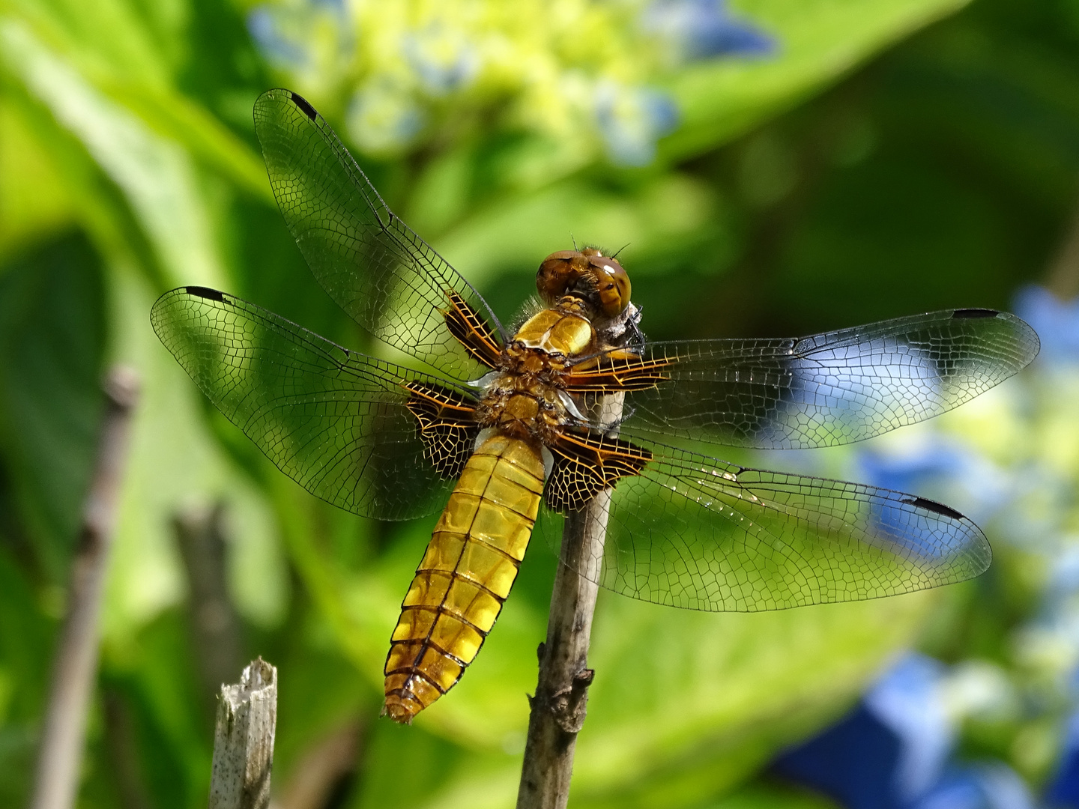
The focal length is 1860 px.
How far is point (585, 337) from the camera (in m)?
0.143
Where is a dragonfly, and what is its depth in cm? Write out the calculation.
Location: (566, 433)
Opposite edges: (157, 329), (980, 529)
Apparent size = √((980 - 157)² + (529 - 329)²) = 847 px
Actual size ≈ 6.6 cm
Depth = focal length · actual size / apparent size = 1860 · 6.6 / 847 = 14.5 cm
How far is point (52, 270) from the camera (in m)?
0.210
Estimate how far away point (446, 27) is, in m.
0.165
